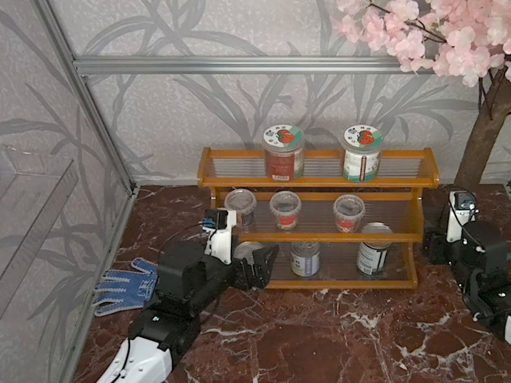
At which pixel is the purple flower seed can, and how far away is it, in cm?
(305, 258), 95.7 cm
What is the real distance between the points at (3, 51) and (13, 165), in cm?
21.4
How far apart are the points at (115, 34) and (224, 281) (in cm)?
65.0
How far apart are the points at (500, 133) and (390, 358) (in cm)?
54.7
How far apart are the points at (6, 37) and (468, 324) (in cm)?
113.6
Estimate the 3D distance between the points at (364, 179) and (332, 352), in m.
0.391
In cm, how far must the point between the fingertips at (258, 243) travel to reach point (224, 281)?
12.6
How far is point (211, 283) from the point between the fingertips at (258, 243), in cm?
14.6
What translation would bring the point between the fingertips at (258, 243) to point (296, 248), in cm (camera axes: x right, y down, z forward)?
6.9, 2.4, 18.2
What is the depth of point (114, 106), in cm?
106.6
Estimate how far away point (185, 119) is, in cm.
110.2
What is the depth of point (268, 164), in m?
0.812
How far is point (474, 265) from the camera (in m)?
0.635
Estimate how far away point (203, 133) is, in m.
1.134
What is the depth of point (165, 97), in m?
1.050
